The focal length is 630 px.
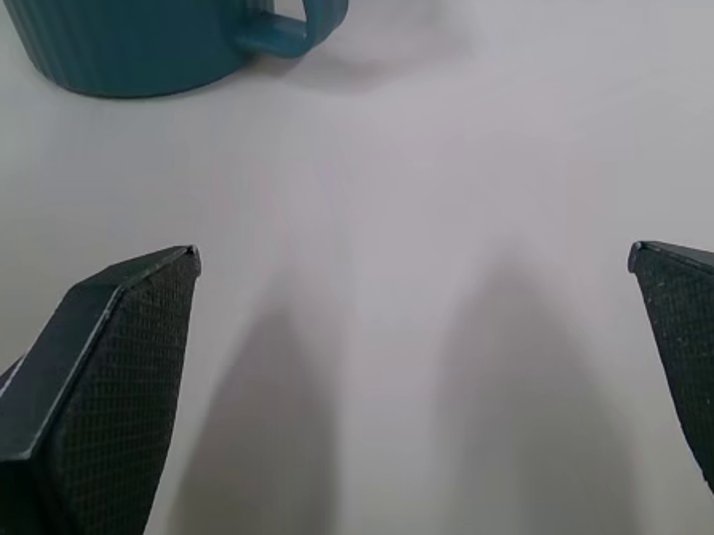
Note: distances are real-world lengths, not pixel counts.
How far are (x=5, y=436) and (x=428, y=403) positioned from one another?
0.077m

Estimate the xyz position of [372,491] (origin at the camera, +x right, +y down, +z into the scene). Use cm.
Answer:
(0.3, 3.8, 11.0)

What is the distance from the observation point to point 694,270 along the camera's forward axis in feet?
0.273

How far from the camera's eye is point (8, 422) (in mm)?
59

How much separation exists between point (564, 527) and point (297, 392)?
0.052 metres

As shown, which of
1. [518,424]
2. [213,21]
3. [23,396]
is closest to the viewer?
[23,396]

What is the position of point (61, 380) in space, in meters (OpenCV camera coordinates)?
(-0.029, 0.011, 0.062)

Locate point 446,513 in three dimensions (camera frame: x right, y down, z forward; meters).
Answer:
(0.015, 0.042, 0.108)

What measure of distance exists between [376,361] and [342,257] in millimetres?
27

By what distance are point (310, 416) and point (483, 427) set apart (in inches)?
1.25

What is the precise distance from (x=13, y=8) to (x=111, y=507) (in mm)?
148

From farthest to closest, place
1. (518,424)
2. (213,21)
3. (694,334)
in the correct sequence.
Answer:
(213,21) → (518,424) → (694,334)

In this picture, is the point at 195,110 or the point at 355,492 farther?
the point at 195,110

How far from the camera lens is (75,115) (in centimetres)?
17.0

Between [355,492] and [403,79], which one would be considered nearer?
[355,492]

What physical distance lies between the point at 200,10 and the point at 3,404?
0.422ft

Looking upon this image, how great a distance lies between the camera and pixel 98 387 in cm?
6.6

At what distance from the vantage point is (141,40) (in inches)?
6.28

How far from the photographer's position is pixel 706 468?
80 millimetres

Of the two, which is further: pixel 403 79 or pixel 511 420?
pixel 403 79

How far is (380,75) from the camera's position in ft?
0.604

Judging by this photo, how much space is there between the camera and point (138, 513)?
2.88 inches

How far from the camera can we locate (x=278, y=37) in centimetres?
17.2
